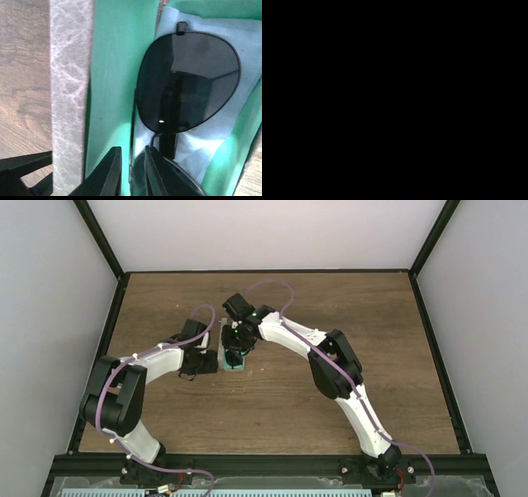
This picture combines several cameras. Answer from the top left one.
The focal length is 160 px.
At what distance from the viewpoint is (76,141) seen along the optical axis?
6.0cm

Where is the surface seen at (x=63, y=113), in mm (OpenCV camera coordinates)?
(-25, 6, 60)

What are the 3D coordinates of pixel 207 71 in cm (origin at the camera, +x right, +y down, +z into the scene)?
(4.5, -1.5, 9.1)

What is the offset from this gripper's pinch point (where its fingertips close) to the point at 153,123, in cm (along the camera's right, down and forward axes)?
(1.4, -1.6, 1.7)

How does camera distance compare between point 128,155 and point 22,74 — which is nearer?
point 128,155

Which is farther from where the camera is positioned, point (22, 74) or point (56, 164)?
point (22, 74)

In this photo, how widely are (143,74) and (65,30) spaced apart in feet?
0.20

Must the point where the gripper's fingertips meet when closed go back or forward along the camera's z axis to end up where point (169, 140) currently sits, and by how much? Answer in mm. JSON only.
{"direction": "forward", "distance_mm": 18}

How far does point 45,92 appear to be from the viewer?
0.640 feet

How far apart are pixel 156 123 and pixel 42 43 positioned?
15.8 centimetres

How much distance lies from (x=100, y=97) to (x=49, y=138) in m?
0.17

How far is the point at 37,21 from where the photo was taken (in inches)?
6.92

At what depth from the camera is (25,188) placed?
0.14 m

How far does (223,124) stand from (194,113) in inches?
0.83

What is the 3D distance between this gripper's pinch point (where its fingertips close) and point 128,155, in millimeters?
27

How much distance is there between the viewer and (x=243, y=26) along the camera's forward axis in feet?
0.28

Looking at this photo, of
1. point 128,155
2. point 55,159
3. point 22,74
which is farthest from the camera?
point 22,74

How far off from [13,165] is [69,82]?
0.411ft

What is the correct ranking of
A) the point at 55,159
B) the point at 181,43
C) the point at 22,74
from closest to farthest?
the point at 55,159
the point at 181,43
the point at 22,74

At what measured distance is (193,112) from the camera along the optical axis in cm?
10.1

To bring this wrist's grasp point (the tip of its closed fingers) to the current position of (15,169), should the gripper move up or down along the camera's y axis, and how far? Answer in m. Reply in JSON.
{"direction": "down", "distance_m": 0.025}

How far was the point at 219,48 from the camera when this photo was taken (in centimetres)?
8.9

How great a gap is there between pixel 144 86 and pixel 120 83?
1.8 centimetres

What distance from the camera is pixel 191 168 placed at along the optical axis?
0.12m

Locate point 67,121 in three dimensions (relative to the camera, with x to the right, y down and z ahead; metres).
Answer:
(-0.024, 0.009, 0.060)

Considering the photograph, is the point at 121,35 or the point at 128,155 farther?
the point at 128,155

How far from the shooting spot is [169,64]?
0.324 feet
